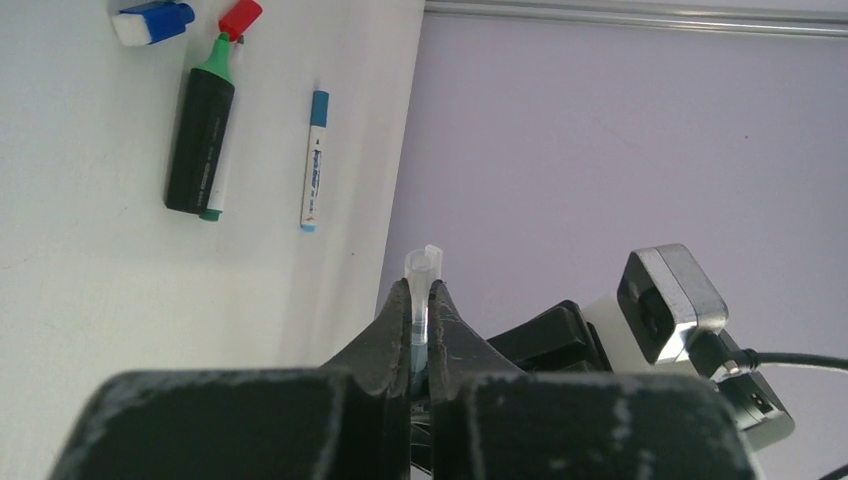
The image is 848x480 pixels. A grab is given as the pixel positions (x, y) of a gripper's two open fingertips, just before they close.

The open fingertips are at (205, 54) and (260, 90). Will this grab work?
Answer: No

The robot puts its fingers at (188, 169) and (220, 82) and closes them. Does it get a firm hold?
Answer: No

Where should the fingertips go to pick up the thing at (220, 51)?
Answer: [[165, 106], [235, 138]]

